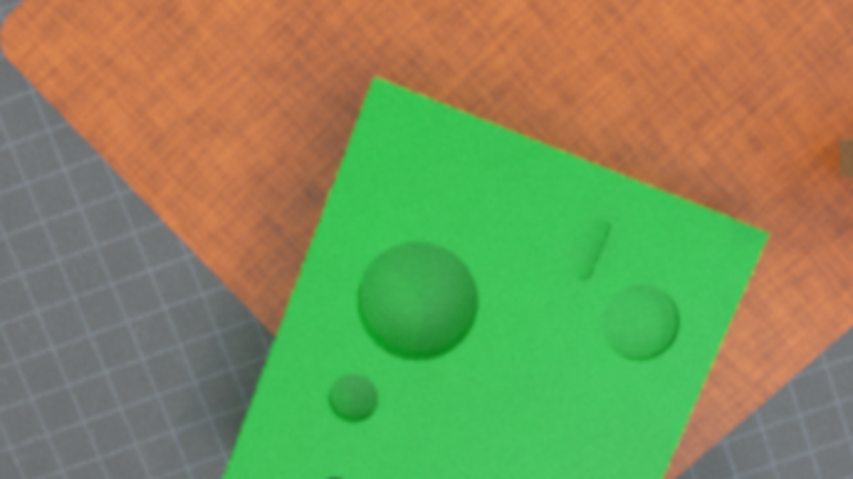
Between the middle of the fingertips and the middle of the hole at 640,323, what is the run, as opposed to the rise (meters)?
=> 0.061 m
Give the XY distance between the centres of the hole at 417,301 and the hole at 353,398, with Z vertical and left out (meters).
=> 0.042 m
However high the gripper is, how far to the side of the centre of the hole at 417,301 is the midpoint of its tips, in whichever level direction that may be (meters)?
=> 0.022 m
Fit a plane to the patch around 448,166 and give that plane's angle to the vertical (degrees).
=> 90 degrees
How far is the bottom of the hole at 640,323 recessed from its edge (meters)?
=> 0.005 m
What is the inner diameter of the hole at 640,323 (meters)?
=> 0.027 m
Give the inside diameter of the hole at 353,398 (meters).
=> 0.018 m
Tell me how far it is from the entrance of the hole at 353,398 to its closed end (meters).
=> 0.008 m
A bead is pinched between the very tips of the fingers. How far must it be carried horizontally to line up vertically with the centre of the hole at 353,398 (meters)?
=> 0.046 m
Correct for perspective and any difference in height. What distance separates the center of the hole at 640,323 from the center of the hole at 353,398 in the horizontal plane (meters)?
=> 0.104 m
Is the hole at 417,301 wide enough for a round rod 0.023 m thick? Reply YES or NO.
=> YES
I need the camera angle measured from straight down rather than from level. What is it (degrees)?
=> 6 degrees
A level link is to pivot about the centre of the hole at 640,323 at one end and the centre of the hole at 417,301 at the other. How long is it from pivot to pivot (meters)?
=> 0.078 m
